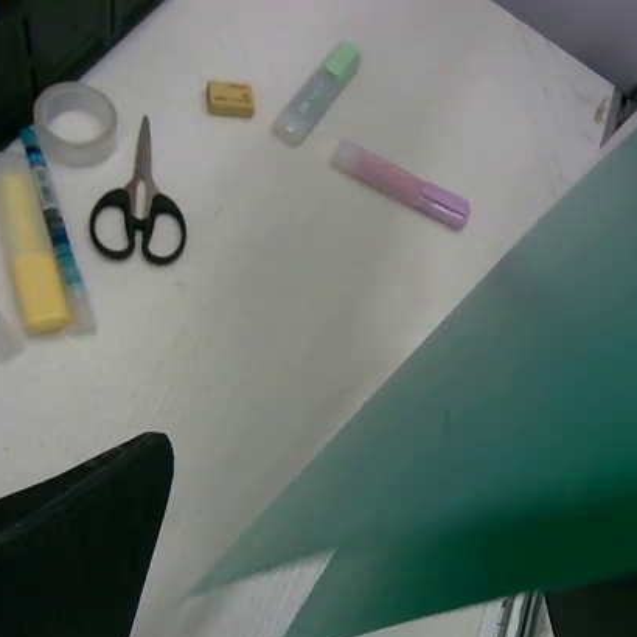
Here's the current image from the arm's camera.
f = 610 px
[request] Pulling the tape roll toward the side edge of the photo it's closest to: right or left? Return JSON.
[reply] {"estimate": "left"}
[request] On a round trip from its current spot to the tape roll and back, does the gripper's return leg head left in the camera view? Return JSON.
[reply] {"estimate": "no"}
